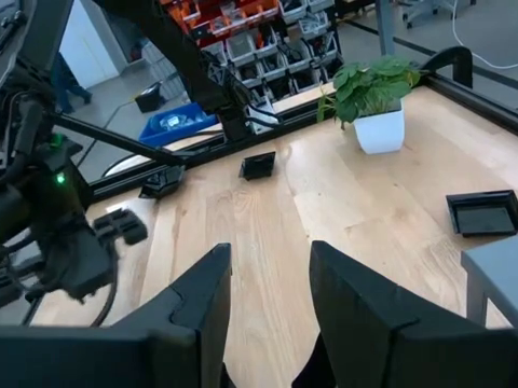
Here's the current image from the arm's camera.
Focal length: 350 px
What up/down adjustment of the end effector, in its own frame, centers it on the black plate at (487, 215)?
9.3 centimetres down

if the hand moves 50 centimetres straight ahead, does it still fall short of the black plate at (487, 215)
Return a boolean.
False

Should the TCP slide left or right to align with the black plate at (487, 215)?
right

